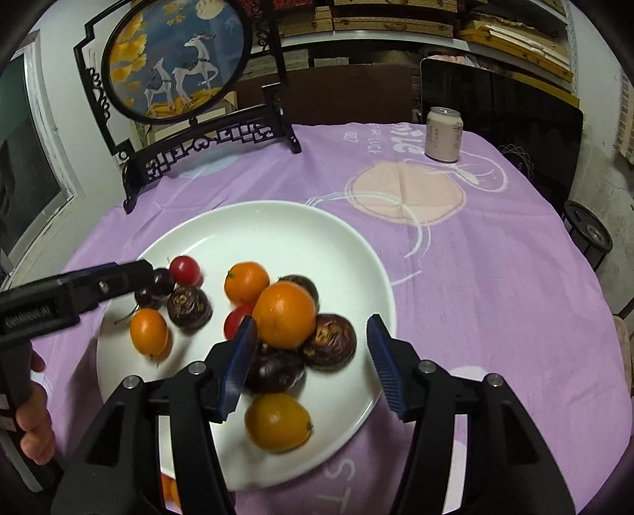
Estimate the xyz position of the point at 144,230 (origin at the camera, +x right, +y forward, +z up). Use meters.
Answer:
(-0.263, 0.310, 0.044)

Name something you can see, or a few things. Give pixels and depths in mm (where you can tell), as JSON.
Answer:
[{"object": "small orange fruit", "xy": [173, 489]}, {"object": "pale drink can", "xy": [444, 135], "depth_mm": 316}, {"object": "white plate", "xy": [277, 222], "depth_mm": 241}, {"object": "dark cherry", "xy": [161, 282], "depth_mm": 178}]

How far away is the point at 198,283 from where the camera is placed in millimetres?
219

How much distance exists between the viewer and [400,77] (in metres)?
0.78

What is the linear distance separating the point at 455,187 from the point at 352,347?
270mm

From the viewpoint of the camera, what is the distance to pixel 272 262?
22.6 cm

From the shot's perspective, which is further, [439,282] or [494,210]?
[494,210]

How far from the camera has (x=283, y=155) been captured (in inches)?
16.95

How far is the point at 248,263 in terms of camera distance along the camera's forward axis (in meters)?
0.18

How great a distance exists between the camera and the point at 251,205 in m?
0.25

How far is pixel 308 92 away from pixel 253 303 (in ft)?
3.54

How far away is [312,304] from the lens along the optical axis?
0.14 meters

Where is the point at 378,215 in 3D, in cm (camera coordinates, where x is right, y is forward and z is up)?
(7.2, 26.5, 4.9)

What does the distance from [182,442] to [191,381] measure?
2.6cm

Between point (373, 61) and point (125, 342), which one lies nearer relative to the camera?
point (125, 342)

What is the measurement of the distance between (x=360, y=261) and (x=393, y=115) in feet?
3.33

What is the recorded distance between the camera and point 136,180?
1.358 ft
